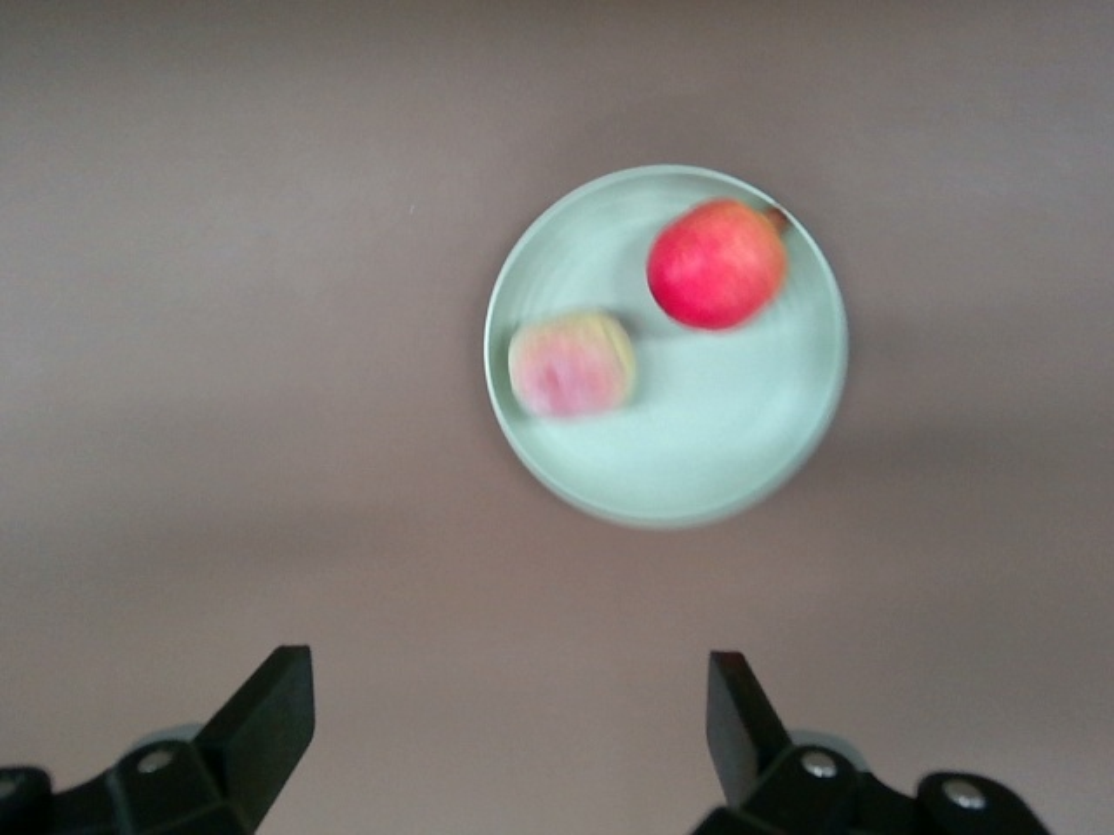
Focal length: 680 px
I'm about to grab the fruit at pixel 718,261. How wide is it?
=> 3.2 inches
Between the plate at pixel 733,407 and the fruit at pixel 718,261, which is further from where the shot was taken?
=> The plate
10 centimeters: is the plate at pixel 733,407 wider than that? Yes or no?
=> Yes
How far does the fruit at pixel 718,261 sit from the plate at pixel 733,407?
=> 4.3 inches
